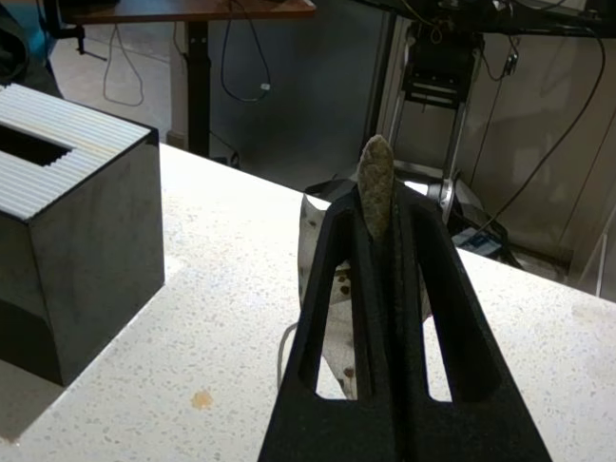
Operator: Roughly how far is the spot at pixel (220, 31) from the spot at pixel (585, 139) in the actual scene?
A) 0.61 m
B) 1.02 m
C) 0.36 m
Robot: B
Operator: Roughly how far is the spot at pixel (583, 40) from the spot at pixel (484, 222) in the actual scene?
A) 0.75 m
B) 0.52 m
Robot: B
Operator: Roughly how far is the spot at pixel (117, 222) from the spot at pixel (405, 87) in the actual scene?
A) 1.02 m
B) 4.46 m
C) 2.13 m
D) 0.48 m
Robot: A
